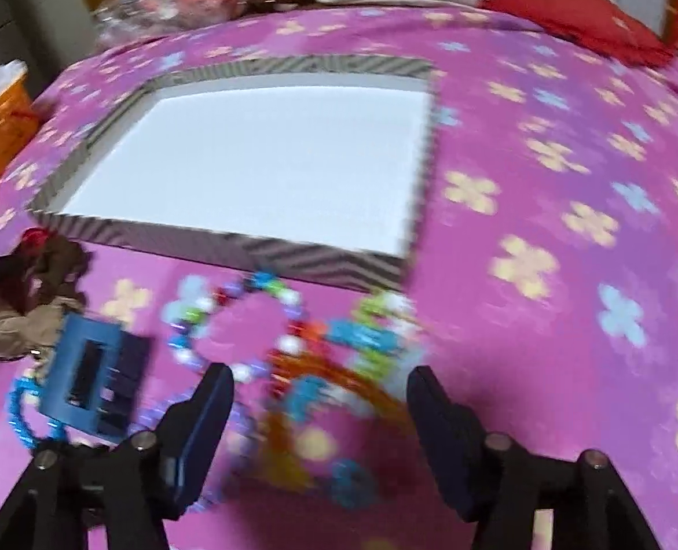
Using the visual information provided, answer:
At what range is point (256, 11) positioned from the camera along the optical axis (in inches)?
27.52

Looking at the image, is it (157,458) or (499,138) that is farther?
(499,138)

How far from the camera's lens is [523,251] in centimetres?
18.8

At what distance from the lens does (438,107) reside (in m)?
0.281

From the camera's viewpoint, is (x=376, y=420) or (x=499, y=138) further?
(x=499, y=138)

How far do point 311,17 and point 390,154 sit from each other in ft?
1.377

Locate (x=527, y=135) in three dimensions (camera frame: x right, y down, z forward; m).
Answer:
(0.160, -0.117, 0.251)

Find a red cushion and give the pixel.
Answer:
[575, 17]

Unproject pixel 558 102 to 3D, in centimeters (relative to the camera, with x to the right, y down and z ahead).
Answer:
(23.0, -17.8, 28.3)

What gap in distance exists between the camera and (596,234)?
18.9cm

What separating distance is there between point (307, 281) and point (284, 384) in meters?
0.059

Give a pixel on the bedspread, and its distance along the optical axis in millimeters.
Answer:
(592, 231), 191 millimeters

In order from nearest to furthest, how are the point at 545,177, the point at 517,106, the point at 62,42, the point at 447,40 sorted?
the point at 545,177, the point at 517,106, the point at 447,40, the point at 62,42

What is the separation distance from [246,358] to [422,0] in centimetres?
82.4

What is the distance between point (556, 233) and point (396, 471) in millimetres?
168

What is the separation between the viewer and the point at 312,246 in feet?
0.524

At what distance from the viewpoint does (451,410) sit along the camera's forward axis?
83 mm

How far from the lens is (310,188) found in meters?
0.233

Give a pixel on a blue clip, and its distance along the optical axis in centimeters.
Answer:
(100, 376), 14.2 centimeters

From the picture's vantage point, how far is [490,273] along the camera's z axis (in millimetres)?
183
